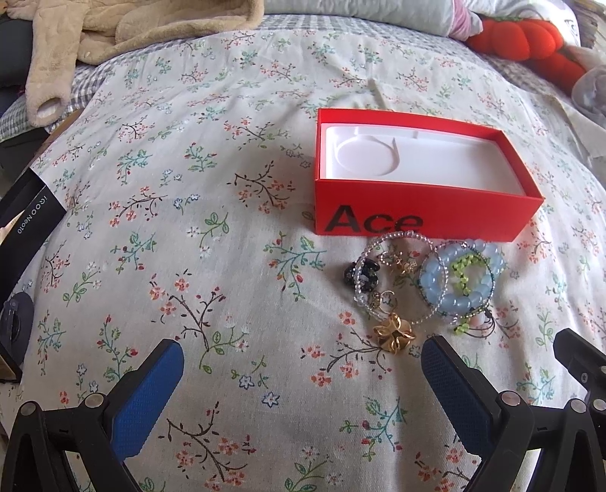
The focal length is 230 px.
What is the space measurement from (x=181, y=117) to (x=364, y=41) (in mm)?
349

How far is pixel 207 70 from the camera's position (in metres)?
0.41

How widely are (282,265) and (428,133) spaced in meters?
0.17

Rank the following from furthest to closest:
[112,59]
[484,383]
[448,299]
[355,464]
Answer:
[112,59], [448,299], [355,464], [484,383]

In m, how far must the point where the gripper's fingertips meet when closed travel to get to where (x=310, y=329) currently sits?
0.05

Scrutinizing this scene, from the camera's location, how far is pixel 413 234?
20.6 centimetres

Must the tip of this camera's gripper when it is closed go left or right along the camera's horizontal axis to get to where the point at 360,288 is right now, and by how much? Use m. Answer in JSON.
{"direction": "right", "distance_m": 0.039}

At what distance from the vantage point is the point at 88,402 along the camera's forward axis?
0.186ft

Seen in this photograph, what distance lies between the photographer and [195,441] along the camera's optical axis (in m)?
0.13

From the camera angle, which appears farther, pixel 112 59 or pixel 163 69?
pixel 112 59

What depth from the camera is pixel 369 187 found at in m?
0.17

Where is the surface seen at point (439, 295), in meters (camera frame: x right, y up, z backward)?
(0.095, -0.028, -0.178)

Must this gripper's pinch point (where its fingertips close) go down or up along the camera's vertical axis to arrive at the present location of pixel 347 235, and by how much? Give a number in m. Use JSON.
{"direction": "up", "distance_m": 0.050}

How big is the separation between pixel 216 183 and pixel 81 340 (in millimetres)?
177

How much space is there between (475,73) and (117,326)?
64.1 centimetres

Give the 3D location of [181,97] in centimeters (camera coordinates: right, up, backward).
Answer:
(-18.4, 23.8, -34.1)

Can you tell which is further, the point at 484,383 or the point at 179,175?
the point at 179,175

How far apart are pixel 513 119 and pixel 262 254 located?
0.50 metres

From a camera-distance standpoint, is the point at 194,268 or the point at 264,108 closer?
the point at 194,268

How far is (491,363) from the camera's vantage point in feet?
0.48

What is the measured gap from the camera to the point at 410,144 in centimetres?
21.8

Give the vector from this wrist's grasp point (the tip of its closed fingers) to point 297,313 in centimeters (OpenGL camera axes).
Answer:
(-0.4, -0.3, -5.1)

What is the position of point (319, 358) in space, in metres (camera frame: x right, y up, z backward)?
(0.010, -0.064, -0.163)

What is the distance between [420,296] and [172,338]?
173 millimetres

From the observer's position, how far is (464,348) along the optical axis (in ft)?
0.51

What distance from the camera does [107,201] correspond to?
230 mm

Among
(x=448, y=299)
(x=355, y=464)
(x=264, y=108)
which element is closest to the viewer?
(x=355, y=464)
